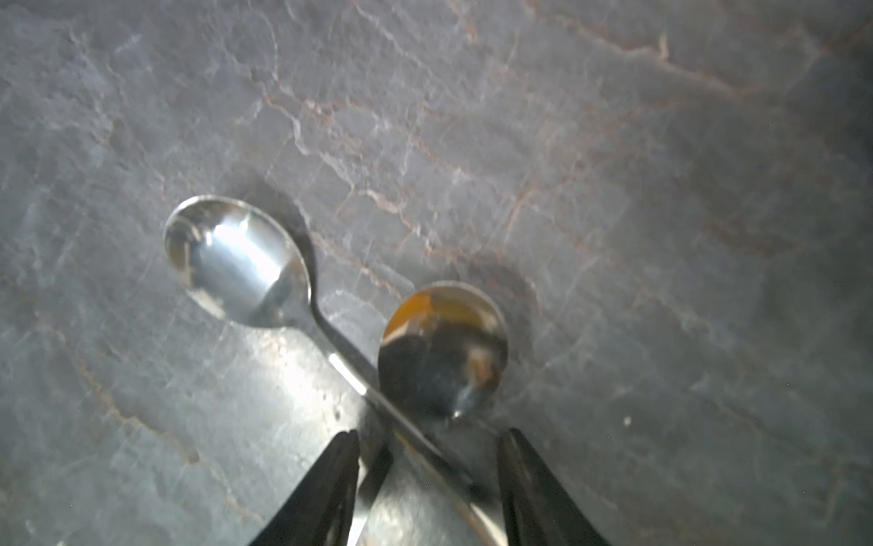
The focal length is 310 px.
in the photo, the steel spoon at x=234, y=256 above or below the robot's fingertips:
above
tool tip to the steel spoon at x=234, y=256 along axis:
2.2 centimetres
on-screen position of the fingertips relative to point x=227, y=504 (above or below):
above
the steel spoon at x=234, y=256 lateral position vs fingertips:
left by 5.9 centimetres
